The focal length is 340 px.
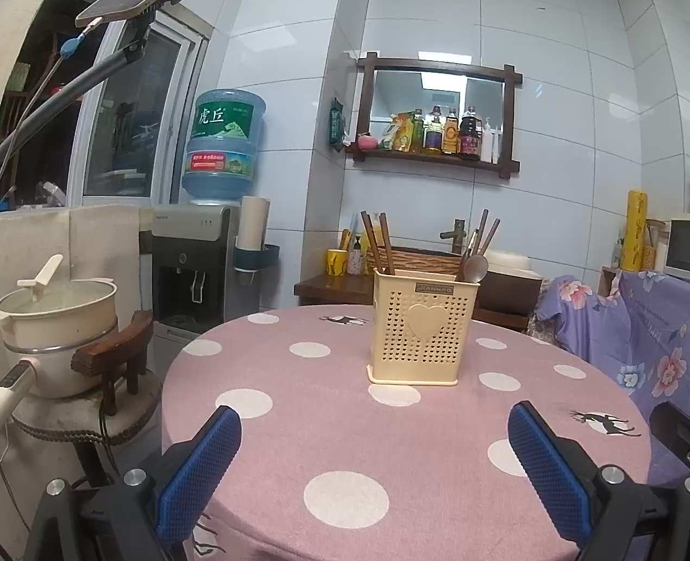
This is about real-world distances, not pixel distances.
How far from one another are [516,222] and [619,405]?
3.667 ft

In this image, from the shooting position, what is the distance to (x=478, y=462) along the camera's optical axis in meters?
0.278

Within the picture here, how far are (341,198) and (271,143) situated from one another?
0.463 metres

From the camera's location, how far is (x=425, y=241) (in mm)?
1459

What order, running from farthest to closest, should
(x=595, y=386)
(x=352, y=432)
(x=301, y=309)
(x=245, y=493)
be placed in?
(x=301, y=309) > (x=595, y=386) > (x=352, y=432) > (x=245, y=493)

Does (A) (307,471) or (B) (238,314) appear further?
(B) (238,314)

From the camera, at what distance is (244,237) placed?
0.996 meters

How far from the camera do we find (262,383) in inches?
16.59

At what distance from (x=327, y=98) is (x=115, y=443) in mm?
1272

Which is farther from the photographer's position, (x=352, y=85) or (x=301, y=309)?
(x=352, y=85)

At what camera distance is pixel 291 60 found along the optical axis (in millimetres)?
1101

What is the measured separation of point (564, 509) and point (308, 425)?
313mm

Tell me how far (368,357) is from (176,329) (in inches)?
31.19

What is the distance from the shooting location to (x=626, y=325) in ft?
2.824

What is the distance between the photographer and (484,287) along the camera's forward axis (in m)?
0.979

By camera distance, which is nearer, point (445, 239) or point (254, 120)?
point (254, 120)

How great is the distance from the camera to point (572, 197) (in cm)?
123.8

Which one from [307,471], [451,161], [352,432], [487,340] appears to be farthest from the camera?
[451,161]

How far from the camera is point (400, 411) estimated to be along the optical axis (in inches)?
14.86

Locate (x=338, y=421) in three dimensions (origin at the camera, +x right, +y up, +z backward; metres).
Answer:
(-0.010, -0.157, -0.351)

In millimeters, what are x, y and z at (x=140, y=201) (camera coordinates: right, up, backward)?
(-733, 295, -1007)

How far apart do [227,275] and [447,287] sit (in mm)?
772

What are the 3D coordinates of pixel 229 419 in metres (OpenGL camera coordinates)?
(-0.040, -0.045, -0.100)
